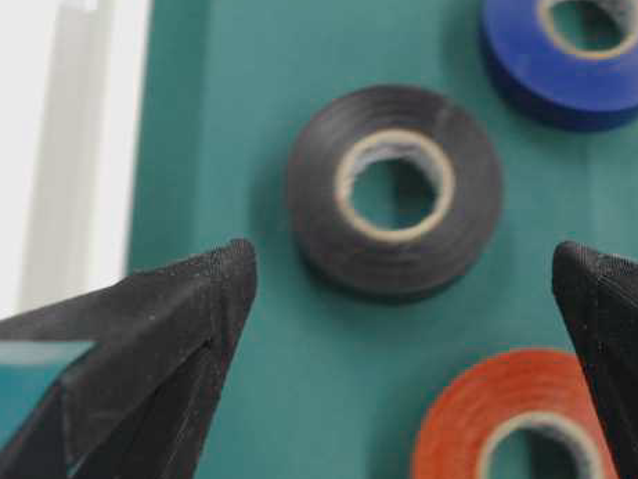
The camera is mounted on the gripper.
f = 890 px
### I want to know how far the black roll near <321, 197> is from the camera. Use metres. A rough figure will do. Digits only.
0.28

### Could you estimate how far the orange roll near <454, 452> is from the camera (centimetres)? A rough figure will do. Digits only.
26

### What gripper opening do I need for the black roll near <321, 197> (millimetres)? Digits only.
69

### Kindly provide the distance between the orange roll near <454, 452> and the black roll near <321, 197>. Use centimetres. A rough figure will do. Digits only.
9

